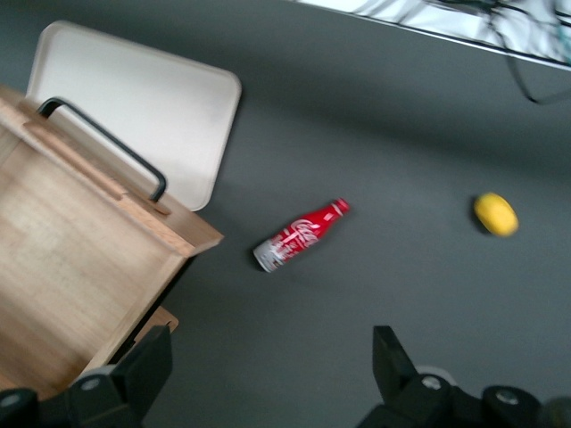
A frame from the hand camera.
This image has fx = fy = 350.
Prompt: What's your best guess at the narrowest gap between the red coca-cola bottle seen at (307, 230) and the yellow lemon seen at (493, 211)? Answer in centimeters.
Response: Approximately 23.1 centimeters

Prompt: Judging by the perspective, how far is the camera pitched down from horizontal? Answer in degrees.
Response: Approximately 87 degrees

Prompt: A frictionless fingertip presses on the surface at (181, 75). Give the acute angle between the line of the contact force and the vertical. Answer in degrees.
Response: Approximately 0 degrees

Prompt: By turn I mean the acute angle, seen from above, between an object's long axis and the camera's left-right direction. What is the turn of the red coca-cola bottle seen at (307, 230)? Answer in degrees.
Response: Approximately 33 degrees

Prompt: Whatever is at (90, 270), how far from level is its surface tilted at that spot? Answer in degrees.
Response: Approximately 5 degrees

